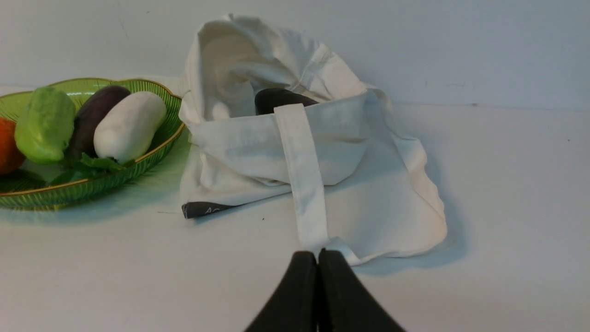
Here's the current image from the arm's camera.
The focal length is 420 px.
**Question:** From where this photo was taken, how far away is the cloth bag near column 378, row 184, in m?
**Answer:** Somewhere near 0.404 metres.

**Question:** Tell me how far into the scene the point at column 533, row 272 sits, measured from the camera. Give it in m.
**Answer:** Roughly 0.319 metres from the viewpoint.

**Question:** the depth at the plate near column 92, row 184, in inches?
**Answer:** About 13.9 inches from the camera.

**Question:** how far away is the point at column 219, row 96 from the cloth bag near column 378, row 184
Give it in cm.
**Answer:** Around 19.5 centimetres.

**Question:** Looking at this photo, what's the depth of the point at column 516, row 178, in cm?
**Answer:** It's 42.0 centimetres away.

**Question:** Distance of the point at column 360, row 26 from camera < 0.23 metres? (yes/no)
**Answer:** no

